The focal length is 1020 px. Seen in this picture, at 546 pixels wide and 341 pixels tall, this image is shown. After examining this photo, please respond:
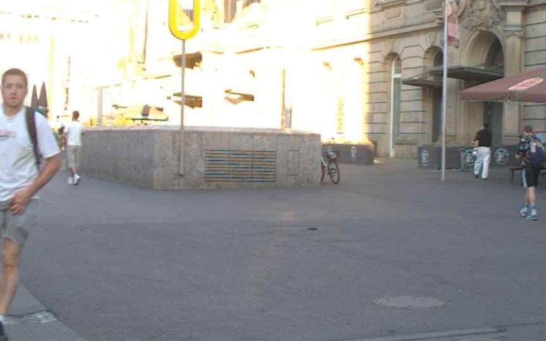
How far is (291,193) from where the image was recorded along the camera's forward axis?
2385cm

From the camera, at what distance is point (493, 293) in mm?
10357

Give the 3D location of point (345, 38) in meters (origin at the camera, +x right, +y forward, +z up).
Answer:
(3.63, 51.14, 6.32)

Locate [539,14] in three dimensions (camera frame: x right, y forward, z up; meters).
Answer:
(9.34, 35.19, 5.24)

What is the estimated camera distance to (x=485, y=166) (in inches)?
1148

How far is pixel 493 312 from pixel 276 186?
53.9 feet

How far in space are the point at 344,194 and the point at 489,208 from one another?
4134 mm

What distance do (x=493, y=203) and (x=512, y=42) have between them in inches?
593

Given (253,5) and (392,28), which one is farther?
(253,5)

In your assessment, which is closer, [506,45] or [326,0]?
[506,45]

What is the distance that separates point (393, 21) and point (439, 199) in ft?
83.0

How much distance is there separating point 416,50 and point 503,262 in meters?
32.7

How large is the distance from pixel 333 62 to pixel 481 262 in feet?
134

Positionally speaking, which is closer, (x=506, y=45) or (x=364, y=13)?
(x=506, y=45)

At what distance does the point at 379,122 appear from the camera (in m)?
48.1

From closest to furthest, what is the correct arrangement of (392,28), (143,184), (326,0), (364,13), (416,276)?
(416,276), (143,184), (392,28), (364,13), (326,0)

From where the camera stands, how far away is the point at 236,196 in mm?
22626

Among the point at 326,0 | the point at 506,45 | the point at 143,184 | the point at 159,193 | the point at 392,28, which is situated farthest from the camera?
the point at 326,0

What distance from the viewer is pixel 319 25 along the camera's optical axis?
55.1m

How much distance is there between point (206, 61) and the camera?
59039mm

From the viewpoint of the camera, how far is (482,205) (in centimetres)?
2113

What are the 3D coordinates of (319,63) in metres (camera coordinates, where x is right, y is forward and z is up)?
(2.45, 54.78, 5.43)

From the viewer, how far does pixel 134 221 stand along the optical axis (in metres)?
16.9
